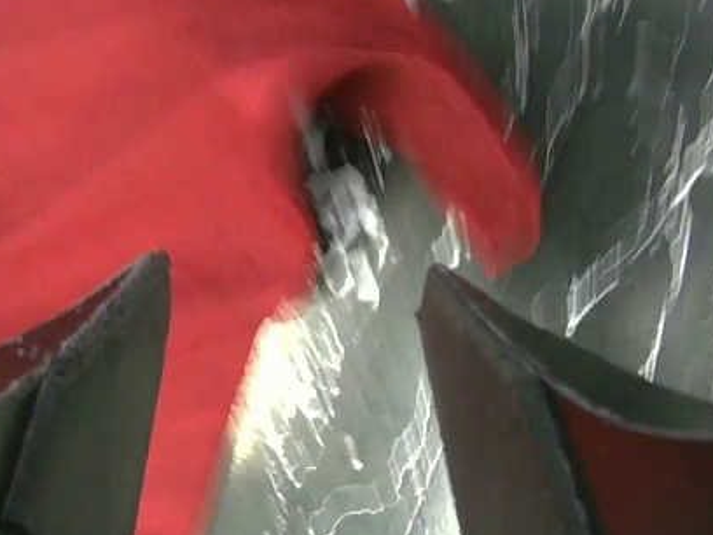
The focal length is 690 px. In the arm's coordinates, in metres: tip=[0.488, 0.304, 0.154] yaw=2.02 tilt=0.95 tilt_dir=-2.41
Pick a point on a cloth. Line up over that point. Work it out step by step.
Cloth: at (27, 67)
Where the gripper would land: (416, 241)
Error right in the image ~ -0.188 m
Error up in the image ~ 0.085 m
Image right, in the arm's axes = (cos(yaw), sin(yaw)) = (cos(2.02), sin(2.02)) = (-0.434, 0.901)
Image up, in the arm's axes = (-sin(yaw), cos(yaw)) = (-0.901, -0.434)
Move = error right * image right + error up * image up = -0.188 * (-0.434, 0.901) + 0.085 * (-0.901, -0.434) = (0.005, -0.206) m
Goal = tip + move = (0.488, 0.304) + (0.005, -0.206) = (0.493, 0.098) m
Distance to move = sqrt(0.005**2 + (-0.206)**2) = 0.206 m
Lined up before the move (within 0.02 m)? 0.206 >= 0.02, so no
